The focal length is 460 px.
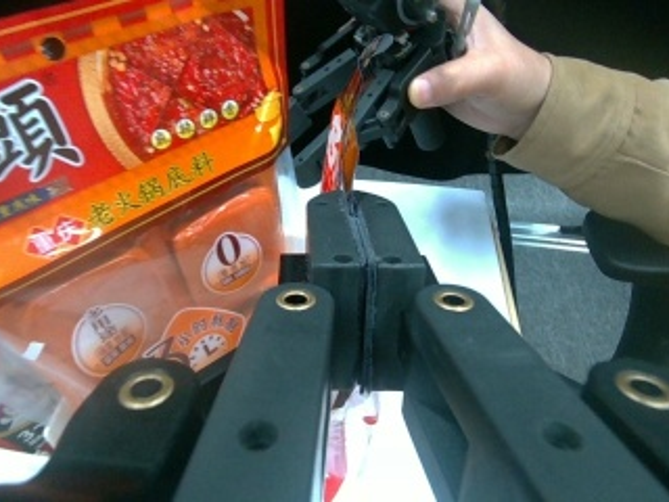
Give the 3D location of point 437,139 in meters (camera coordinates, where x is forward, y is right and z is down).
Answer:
(0.363, 0.081, -0.089)

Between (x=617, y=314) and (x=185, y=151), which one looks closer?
(x=185, y=151)

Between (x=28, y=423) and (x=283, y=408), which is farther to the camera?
(x=28, y=423)

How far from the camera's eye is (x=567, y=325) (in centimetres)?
114.3

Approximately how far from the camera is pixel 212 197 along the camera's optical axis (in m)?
0.214

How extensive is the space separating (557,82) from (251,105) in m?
0.208

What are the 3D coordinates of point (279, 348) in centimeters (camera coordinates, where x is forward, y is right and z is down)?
(6.7, -0.8, 1.4)

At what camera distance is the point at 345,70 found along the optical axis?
0.999 feet

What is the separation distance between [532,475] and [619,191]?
1.187 feet

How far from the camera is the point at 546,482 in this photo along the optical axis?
46 mm

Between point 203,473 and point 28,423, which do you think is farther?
point 28,423

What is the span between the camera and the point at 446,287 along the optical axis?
0.084 metres

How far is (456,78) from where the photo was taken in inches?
10.38

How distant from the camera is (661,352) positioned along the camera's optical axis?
0.479 metres

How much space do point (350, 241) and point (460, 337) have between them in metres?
0.037

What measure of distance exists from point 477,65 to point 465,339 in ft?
0.792

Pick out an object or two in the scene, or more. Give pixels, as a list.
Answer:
- thin red sachet [341,157]

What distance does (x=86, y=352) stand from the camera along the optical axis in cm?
19.7
